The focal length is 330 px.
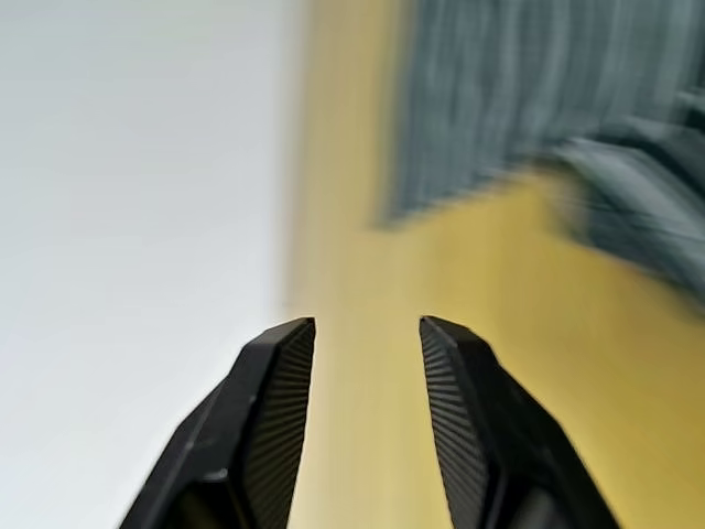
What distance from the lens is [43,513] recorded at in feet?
1.564

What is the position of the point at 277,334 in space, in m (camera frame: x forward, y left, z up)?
(0.078, 0.019, -0.011)

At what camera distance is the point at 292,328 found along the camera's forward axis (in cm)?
8.2

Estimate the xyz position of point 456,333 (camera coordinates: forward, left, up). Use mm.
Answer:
(79, -23, -11)

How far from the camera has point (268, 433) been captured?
6.2 centimetres

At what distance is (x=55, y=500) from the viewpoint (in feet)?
1.584

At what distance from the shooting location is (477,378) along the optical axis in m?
0.065

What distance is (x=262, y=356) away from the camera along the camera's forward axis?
70 millimetres

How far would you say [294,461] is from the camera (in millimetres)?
74

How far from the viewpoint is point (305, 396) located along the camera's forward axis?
0.084m

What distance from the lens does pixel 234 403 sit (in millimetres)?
60
